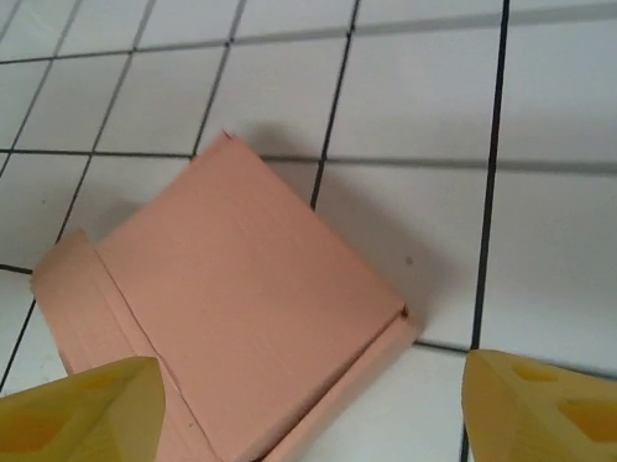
[request] my fingertips and the paper box at (268, 324), less than 70 mm apart?
A) Yes
B) No
[reply] B)
